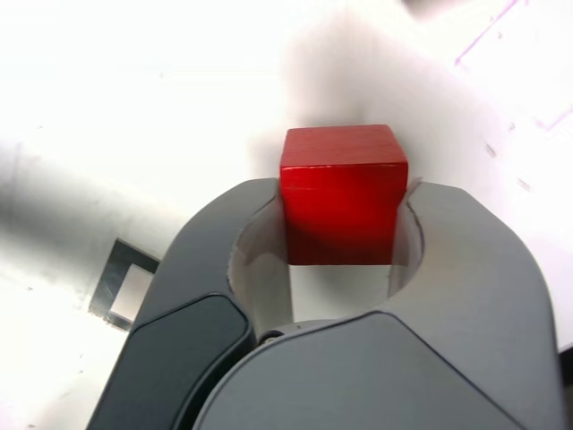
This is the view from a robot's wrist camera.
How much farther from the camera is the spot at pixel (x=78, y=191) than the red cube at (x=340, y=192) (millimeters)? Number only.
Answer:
134
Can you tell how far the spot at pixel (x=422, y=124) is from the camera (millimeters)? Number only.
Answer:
189
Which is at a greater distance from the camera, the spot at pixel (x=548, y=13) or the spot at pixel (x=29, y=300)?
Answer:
spot at pixel (x=29, y=300)
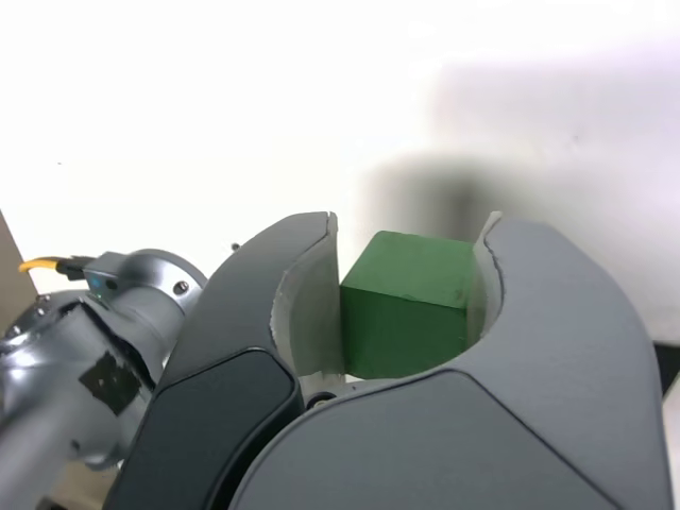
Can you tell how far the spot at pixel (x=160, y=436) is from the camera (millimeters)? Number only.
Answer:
63
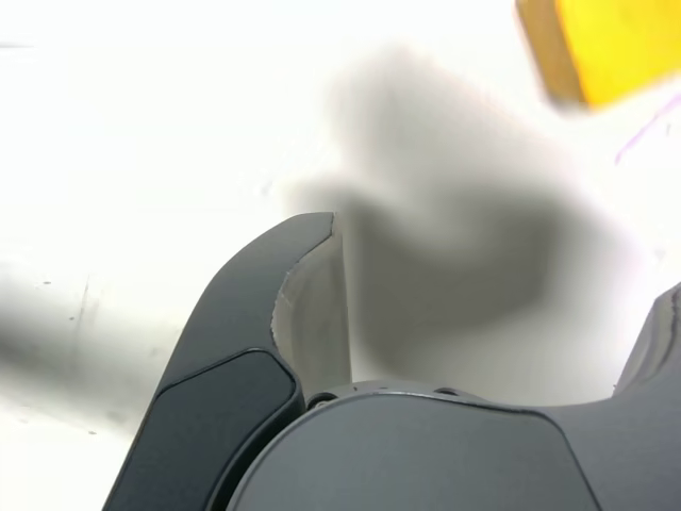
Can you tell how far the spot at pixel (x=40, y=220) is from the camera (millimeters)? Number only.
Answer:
219
